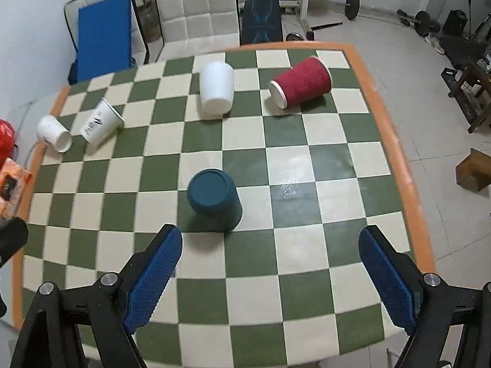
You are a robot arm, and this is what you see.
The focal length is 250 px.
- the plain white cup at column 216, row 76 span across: 6.8 centimetres
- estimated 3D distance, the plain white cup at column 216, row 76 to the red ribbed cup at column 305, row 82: 17.4 centimetres
